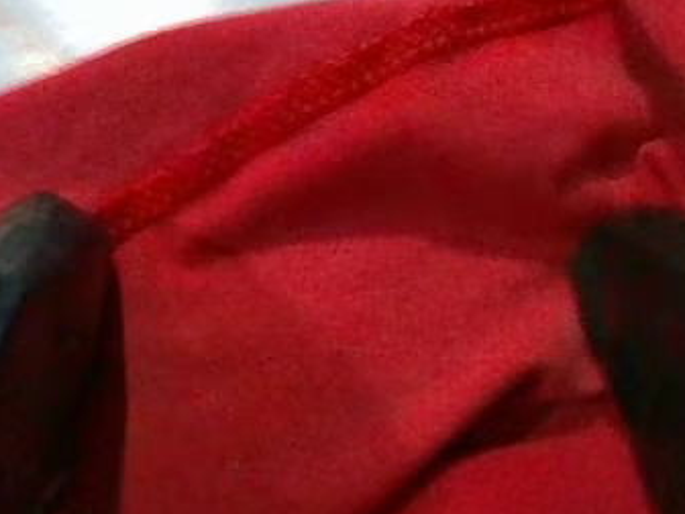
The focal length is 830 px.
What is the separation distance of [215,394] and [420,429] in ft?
0.08

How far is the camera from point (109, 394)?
0.09 meters

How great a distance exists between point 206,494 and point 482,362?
0.03 meters

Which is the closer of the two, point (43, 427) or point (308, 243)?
point (43, 427)

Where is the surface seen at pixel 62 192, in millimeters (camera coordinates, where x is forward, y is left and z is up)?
(107, 37, 8)

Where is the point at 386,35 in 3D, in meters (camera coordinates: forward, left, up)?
(0.105, -0.006, 0.028)

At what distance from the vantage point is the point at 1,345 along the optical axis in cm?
6.7

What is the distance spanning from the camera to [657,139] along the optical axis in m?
0.10

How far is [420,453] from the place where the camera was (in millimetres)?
93

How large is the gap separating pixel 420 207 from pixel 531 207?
0.01 metres

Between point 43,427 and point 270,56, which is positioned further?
point 270,56

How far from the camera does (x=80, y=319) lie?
0.09 meters

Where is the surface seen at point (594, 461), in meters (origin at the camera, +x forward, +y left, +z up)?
(0.095, -0.027, -0.022)

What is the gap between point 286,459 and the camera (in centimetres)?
9.2

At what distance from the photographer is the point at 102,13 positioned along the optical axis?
0.410 feet

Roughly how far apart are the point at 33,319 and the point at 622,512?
6.4 centimetres

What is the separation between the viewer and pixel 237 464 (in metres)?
0.09

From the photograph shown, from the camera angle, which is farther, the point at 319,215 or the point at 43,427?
the point at 319,215

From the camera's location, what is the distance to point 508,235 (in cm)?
10.2

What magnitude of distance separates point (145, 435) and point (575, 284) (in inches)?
2.05

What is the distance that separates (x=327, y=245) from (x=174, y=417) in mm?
27
